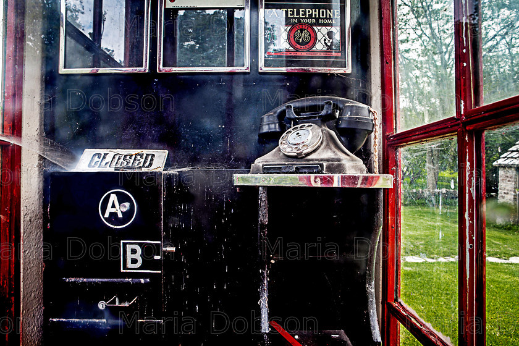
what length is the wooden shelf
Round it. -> 23cm
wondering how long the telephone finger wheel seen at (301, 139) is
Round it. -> 8cm
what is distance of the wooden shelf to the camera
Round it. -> 47cm
